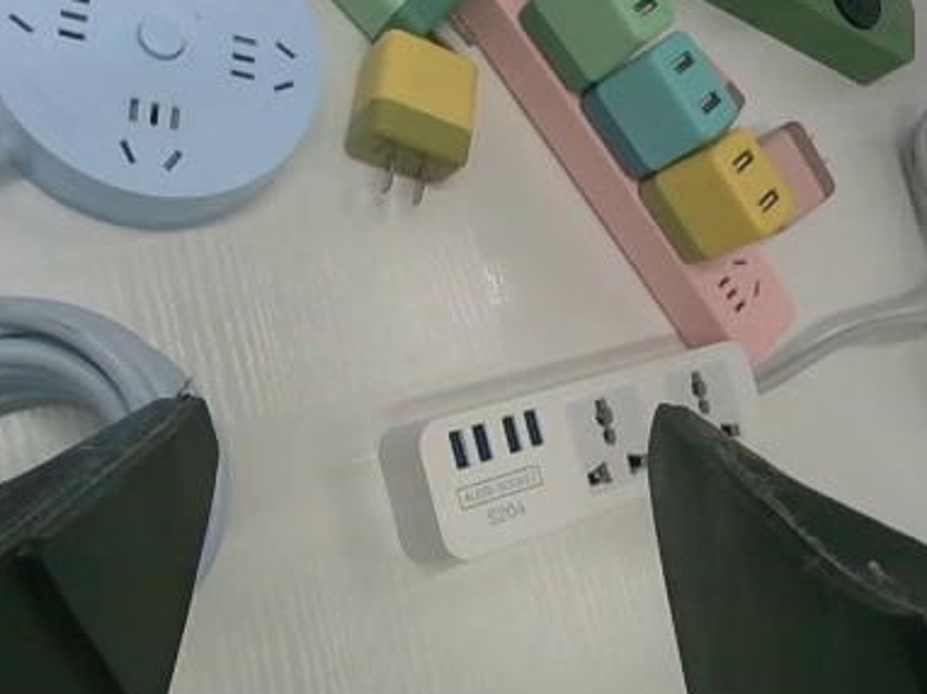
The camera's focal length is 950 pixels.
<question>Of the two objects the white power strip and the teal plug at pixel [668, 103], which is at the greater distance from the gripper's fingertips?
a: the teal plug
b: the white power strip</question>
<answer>a</answer>
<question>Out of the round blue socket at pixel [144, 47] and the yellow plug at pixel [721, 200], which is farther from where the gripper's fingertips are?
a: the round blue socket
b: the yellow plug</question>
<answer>b</answer>
